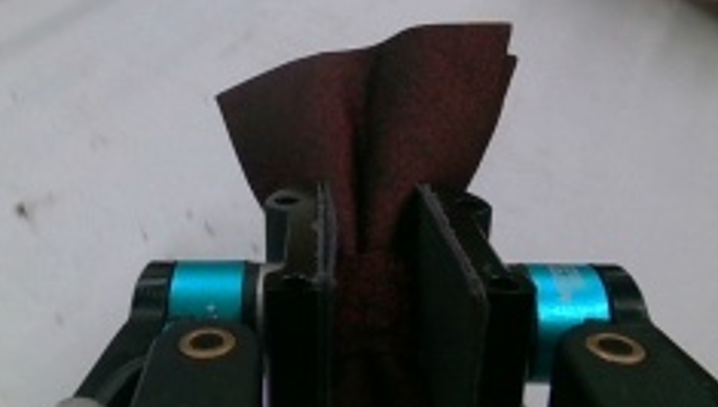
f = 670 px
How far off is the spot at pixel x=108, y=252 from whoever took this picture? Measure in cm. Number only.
20.1

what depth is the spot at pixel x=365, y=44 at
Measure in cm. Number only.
31.8

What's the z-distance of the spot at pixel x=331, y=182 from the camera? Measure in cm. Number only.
12.3

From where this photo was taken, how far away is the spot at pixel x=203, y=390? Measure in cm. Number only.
6.2

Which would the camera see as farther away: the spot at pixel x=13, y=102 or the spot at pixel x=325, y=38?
spot at pixel x=325, y=38

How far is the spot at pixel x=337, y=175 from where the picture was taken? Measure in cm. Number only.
12.4

